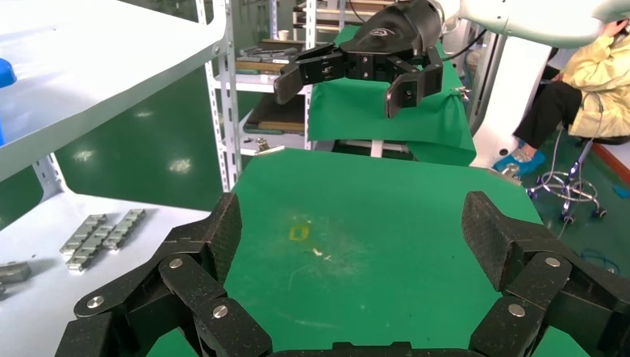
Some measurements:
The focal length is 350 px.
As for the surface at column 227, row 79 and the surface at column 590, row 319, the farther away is the surface at column 227, row 79.
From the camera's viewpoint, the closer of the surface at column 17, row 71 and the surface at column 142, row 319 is the surface at column 142, row 319.
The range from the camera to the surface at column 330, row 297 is 51.0 centimeters.
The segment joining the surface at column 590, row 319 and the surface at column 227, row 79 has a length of 60.8 centimeters.
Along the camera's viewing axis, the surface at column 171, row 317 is 10.6 centimeters out.
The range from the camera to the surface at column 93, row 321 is 8.7 centimeters.
